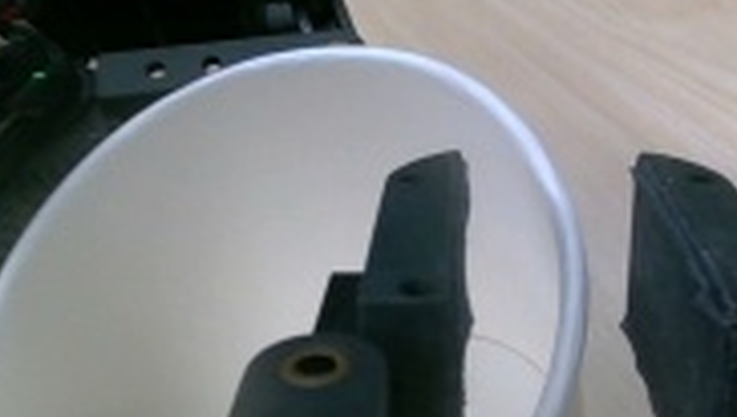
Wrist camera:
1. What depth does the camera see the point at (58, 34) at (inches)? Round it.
approx. 7 inches
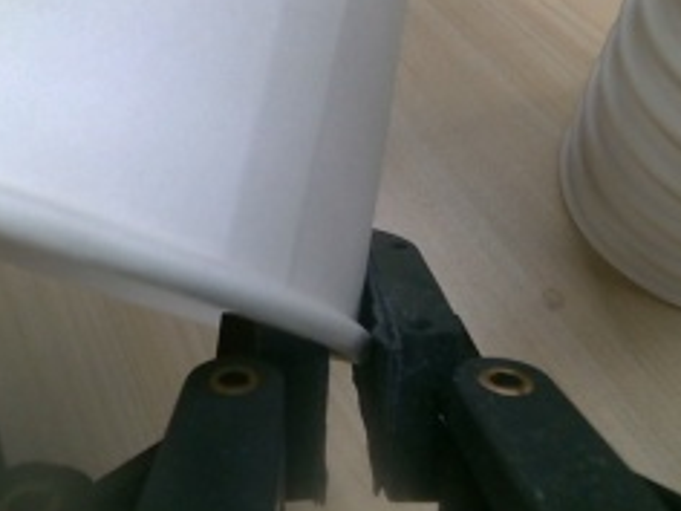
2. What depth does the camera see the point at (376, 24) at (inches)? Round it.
approx. 3 inches
